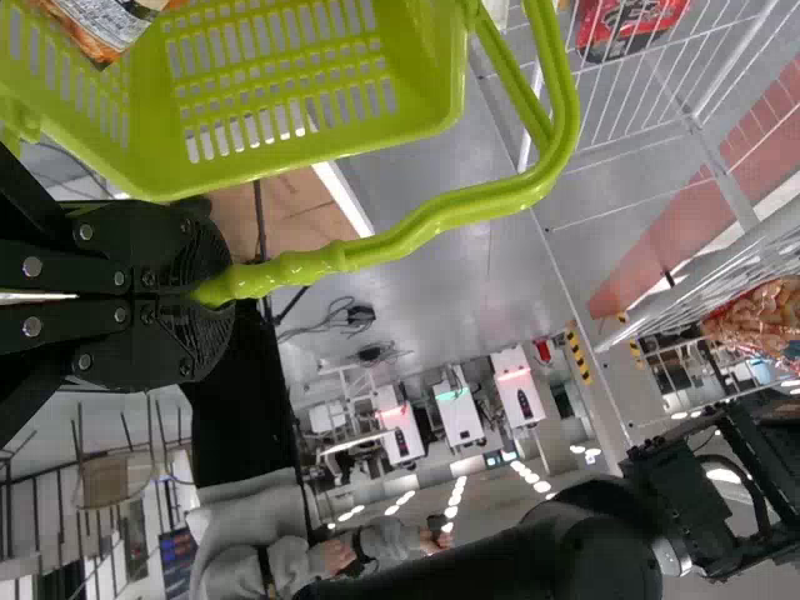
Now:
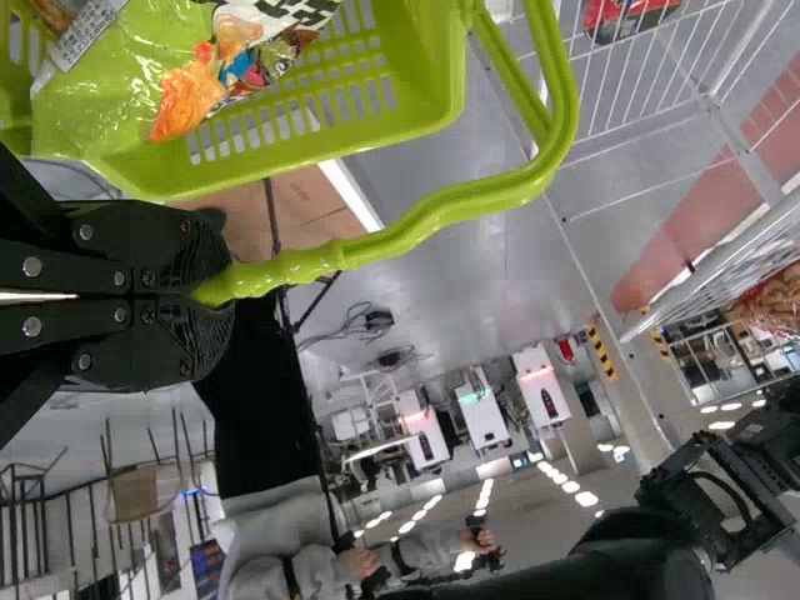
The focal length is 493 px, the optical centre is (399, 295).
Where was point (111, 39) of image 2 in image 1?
moved
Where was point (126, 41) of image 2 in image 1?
moved
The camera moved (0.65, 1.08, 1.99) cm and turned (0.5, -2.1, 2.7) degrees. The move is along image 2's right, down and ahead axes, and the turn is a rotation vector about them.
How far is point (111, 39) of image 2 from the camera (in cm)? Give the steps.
Same point in image 1: it moved, so can't triangulate
Depth by eye ~ 23.7 cm
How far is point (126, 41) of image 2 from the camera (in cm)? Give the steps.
Same point in image 1: it moved, so can't triangulate
Depth by eye ~ 24.0 cm
